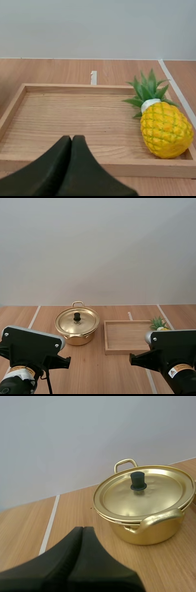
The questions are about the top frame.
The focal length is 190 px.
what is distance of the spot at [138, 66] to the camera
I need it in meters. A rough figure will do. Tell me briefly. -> 0.45 m or so.
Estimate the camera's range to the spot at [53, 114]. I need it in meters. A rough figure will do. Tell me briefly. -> Its depth is about 0.30 m.
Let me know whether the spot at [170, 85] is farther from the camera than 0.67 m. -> No
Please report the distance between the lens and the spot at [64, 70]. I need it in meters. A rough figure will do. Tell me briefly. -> The depth is 0.43 m.
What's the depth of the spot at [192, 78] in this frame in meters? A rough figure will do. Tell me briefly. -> The camera is 0.41 m from the spot at [192, 78].
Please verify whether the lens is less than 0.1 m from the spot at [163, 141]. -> No
